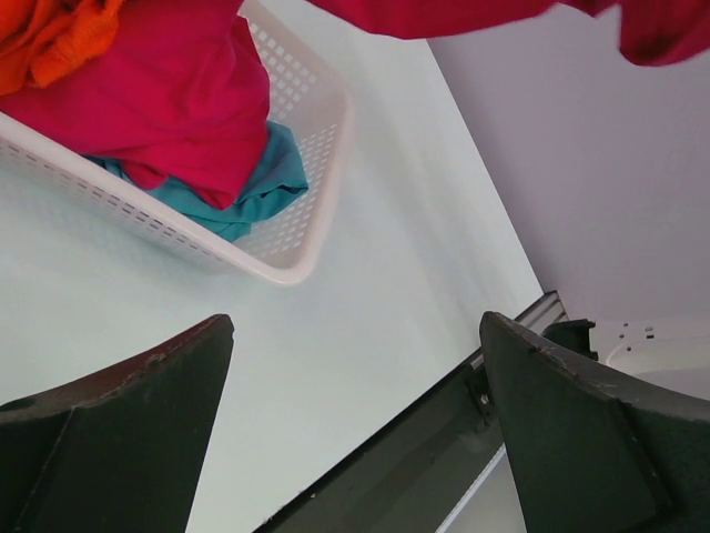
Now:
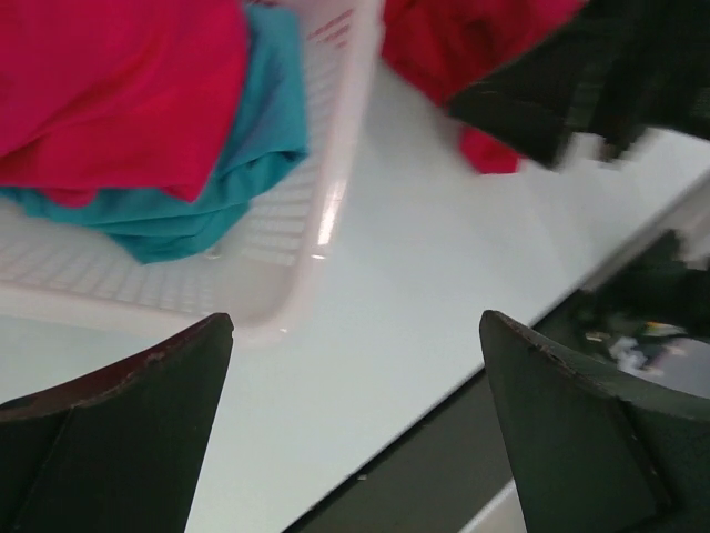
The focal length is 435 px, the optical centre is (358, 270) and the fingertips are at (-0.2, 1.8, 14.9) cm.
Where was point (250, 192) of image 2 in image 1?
[258, 215]
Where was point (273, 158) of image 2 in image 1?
[280, 192]
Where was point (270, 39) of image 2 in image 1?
[279, 134]
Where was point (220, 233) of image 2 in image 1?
[232, 239]
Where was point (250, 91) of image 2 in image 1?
[264, 159]
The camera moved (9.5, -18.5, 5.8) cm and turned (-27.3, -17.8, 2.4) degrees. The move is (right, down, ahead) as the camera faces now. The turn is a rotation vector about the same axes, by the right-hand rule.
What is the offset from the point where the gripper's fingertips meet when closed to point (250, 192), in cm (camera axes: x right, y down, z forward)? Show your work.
Same point in image 1: (258, 215)
Lens distortion: small
Corrected for the turn = (258, 215) rotated by (27.3, 17.8, -2.4) degrees = (384, -23)
Disparity in y = -23 - 192 = -215 px
Pixels from centre = -23 - 270 = -293 px
Depth = (focal length * move down - pixels from centre * move ahead) / disparity = (435 * (-18.5) - (-293) * 5.8) / (-215) = (-8047.5 - (-1699.4)) / (-215) = -6348.1 / (-215) = 29.5 cm
Right of the camera = (x - centre x) * depth / focal length = (250 - 358) * 29.5 / 435 = -7.3 cm
Down from the camera = (y - centre y) * depth / focal length = (192 - 270) * 29.5 / 435 = -5.3 cm
Offset = (right, down, depth) - fingertips = (-7.3, -5.3, 29.5) - (-0.2, 1.8, 14.9) = (-7.1, -7.1, 14.6) cm
If I closed now, would that point be between the fingertips? no
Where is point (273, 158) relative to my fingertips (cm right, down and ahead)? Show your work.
Same point in image 1: (280, 192)
Lens distortion: small
Corrected for the turn = (280, 192) rotated by (27.3, 17.8, -2.4) degrees = (408, -61)
Disparity in y = -61 - 158 = -219 px
Pixels from centre = -61 - 270 = -331 px
Depth = (focal length * move down - pixels from centre * move ahead) / disparity = (435 * (-18.5) - (-331) * 5.8) / (-219) = (-8047.5 - (-1919.8)) / (-219) = -6127.7 / (-219) = 28.0 cm
Right of the camera = (x - centre x) * depth / focal length = (273 - 358) * 28.0 / 435 = -5.5 cm
Down from the camera = (y - centre y) * depth / focal length = (158 - 270) * 28.0 / 435 = -7.2 cm
Offset = (right, down, depth) - fingertips = (-5.5, -7.2, 28.0) - (-0.2, 1.8, 14.9) = (-5.3, -9.0, 13.1) cm
If I closed now, would that point be between the fingertips? no
